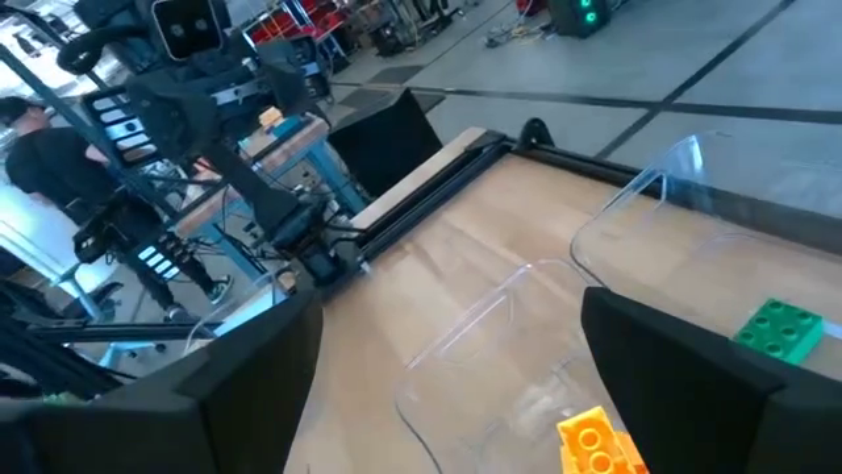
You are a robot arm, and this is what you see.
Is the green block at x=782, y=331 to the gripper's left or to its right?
Right.

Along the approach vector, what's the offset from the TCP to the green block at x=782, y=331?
0.147 metres.

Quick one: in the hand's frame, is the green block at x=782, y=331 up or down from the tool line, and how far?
0.105 metres down.

